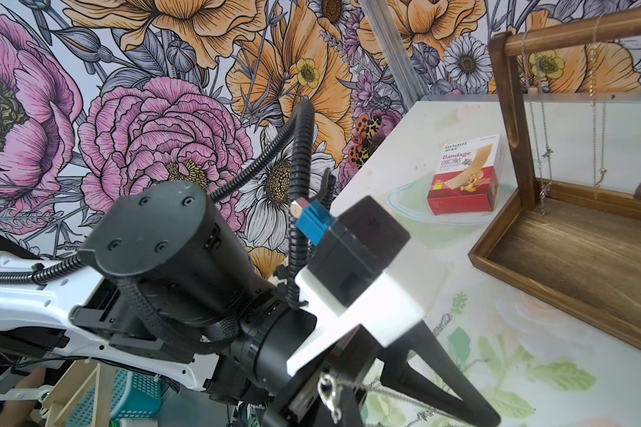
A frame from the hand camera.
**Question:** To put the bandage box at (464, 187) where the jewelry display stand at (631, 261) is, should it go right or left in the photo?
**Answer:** Right

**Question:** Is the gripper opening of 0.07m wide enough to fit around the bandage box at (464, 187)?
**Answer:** No

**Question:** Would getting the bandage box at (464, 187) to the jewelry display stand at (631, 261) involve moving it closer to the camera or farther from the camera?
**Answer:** Closer

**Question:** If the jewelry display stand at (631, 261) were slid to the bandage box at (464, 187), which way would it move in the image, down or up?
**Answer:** Up

